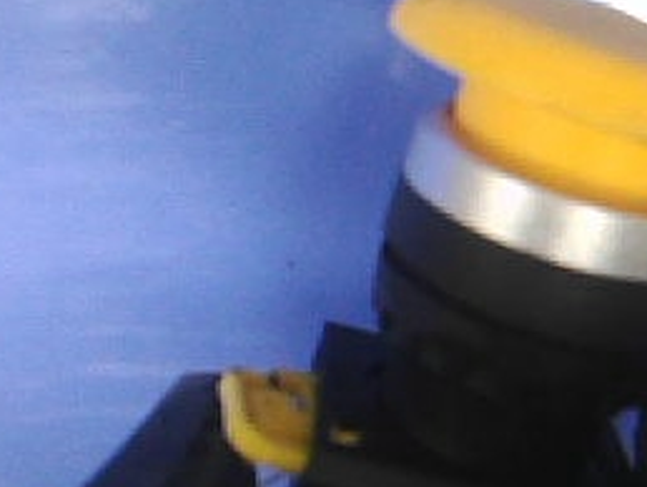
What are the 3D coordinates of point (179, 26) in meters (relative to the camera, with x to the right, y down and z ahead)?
(-0.016, -0.025, 0.141)

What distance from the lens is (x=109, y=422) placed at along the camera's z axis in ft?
0.50

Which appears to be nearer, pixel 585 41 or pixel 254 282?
pixel 585 41

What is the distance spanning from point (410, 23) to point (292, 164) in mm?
36

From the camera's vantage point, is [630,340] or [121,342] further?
[121,342]

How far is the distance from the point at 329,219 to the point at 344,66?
1.8 cm

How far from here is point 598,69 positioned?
102 mm

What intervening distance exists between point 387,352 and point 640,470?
0.099ft

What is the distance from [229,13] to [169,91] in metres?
0.01

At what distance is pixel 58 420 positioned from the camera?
153 mm

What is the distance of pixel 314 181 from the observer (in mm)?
145

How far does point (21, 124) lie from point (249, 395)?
1.94 inches

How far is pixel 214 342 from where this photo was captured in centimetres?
15.0

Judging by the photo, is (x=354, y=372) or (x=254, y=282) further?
(x=254, y=282)

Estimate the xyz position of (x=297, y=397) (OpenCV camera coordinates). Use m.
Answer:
(-0.002, 0.014, 0.116)

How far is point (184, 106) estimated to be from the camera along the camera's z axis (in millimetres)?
143

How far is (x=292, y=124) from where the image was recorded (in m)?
0.14

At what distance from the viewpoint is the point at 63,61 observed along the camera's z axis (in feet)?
0.47

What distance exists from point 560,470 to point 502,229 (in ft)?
0.08

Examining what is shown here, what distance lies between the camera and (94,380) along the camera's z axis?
0.15 metres

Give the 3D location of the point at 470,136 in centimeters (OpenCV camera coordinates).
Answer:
(1.3, -1.0, 11.0)
